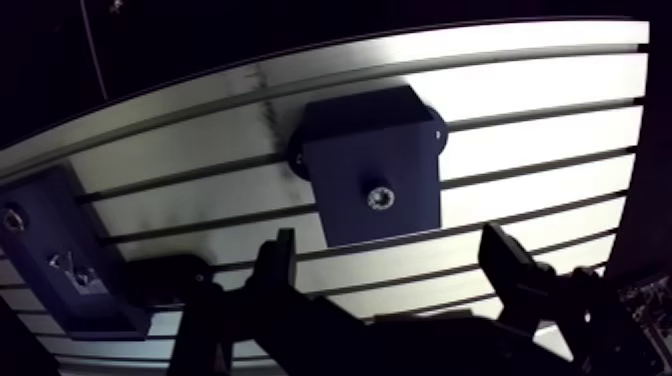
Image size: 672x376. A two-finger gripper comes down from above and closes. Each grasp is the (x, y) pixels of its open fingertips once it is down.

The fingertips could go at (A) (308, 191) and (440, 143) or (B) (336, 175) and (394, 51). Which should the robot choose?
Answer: A

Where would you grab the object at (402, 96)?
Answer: [[303, 181], [441, 157]]

